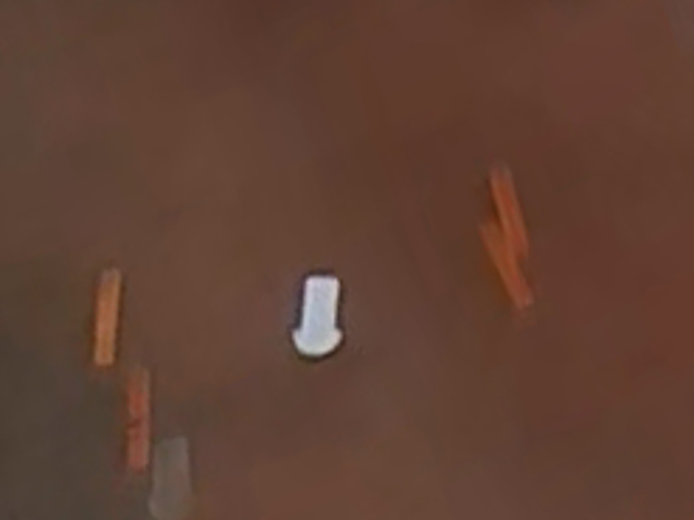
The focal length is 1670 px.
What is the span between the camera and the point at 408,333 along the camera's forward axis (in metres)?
0.358

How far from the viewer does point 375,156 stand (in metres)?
0.377

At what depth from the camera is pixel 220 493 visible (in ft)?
1.141

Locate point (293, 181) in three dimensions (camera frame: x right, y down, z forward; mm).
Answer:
(-11, -17, 377)

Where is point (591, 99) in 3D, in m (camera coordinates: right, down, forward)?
(0.055, -0.036, 0.376)

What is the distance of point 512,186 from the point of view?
36.7 centimetres

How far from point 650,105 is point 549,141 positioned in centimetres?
2.4

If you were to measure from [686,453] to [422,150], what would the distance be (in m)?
0.092

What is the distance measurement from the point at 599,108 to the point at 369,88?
5.3 centimetres

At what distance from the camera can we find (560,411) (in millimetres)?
345

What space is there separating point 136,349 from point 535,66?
0.109m

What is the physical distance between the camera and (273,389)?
1.170ft

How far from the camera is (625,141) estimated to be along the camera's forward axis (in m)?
0.369

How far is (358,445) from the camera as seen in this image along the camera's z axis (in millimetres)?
350

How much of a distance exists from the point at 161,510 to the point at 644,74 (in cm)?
14.3

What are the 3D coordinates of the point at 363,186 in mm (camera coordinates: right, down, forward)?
(4, -16, 374)

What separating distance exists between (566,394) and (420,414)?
3.1 centimetres

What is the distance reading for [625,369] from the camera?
0.346 m
